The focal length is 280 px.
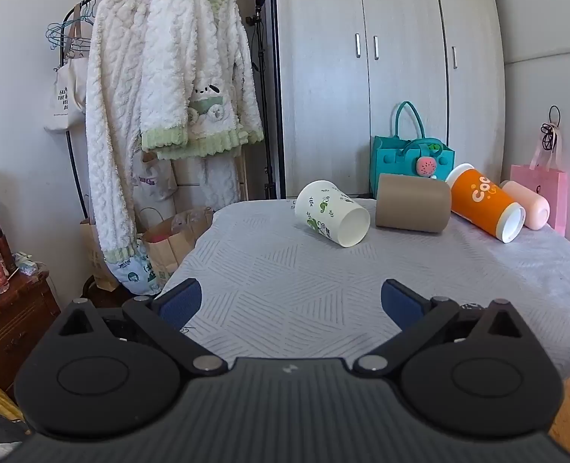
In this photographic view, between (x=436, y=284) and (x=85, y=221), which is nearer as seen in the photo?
(x=436, y=284)

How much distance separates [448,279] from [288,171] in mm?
874

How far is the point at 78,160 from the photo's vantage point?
1.011m

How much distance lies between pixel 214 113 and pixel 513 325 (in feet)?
2.521

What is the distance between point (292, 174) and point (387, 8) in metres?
0.788

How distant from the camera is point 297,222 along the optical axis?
411mm

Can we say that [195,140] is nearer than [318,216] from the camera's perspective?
No

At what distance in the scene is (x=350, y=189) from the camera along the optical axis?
1087mm

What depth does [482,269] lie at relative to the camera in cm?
26.3

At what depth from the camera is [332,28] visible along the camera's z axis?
82.7 centimetres

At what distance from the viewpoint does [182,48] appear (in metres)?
0.548

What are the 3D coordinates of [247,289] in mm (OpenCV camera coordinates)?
(-36, 57, 269)

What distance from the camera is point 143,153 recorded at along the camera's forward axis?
1.033 metres

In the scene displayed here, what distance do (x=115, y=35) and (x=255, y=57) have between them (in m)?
0.704

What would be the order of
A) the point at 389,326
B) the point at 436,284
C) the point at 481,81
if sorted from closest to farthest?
the point at 389,326, the point at 436,284, the point at 481,81

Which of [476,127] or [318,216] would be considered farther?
[476,127]

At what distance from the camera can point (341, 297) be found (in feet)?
0.823

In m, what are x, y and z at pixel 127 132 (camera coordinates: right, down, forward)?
(-0.496, -0.303, 0.741)

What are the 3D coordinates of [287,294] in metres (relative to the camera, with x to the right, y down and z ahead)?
(0.002, 0.060, 0.260)

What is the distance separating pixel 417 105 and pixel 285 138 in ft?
1.786

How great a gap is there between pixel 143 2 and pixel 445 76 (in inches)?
45.57

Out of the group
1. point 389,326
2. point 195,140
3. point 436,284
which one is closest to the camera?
point 389,326

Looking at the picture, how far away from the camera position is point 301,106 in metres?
0.964
